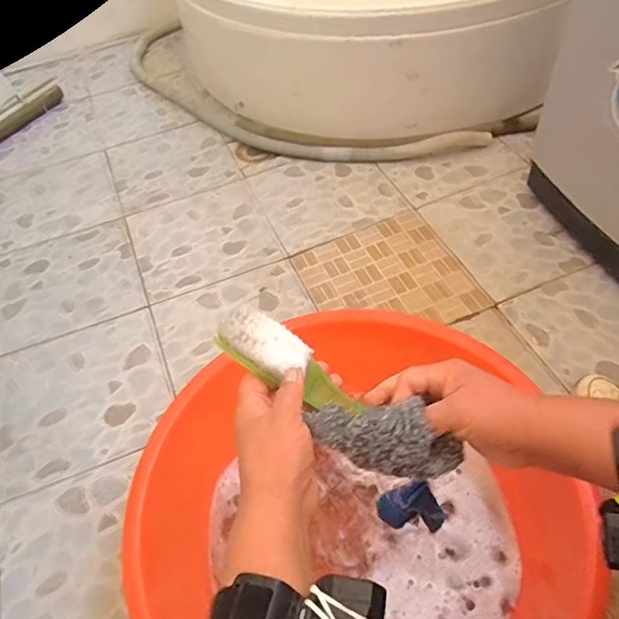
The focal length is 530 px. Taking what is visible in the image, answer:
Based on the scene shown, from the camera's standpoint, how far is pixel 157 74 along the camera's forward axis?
5.158 ft

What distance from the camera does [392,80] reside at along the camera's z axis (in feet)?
3.871

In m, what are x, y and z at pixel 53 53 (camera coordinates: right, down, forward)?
(-0.848, -0.848, 1.747)

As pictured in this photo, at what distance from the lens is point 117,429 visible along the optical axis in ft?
2.766

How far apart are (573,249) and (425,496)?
0.718 m

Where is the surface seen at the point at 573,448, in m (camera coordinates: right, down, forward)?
(0.171, 0.090, 0.342)

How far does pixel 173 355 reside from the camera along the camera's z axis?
0.943 meters

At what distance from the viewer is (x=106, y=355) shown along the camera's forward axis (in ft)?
3.100

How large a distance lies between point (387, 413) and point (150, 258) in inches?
33.17

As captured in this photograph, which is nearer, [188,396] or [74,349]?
[188,396]

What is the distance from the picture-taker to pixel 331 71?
1.219 m

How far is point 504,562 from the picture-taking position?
0.674 m

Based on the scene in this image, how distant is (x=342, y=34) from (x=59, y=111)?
2.741 feet

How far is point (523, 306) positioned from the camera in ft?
3.091

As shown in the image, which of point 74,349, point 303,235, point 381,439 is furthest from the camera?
point 303,235

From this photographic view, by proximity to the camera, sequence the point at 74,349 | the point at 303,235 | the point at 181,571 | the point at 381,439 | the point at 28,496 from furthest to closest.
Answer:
the point at 303,235 → the point at 74,349 → the point at 28,496 → the point at 181,571 → the point at 381,439

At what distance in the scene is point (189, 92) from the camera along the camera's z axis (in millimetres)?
1511

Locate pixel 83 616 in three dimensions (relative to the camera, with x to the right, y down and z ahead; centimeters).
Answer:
(-29.5, 40.1, 68.9)

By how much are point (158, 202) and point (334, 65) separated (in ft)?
1.675

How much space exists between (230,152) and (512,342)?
2.701 feet

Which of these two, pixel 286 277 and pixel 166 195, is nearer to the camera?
pixel 286 277

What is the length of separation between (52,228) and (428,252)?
82.2 centimetres
